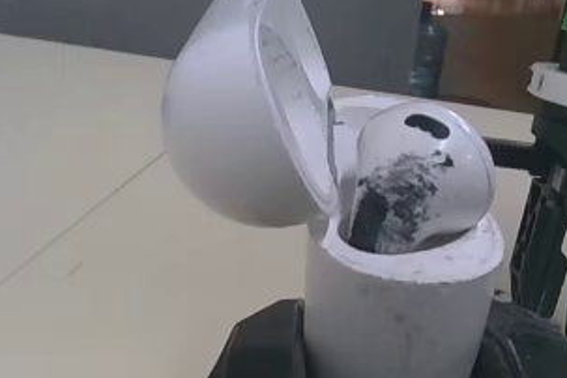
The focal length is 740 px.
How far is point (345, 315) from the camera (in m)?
0.073
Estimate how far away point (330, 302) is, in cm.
7.4
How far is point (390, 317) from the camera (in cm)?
7.1
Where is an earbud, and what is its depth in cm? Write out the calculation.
Position in the image: (427, 174)
Edge pixels: (358, 173), (492, 187)
Size in pixels = √((492 - 358)² + (187 - 173)²) = 135 px
Real size ≈ 1.3 cm
Distance from the camera = focal length × real size / size in pixels = 740 × 1.3 / 135 = 7.1 cm
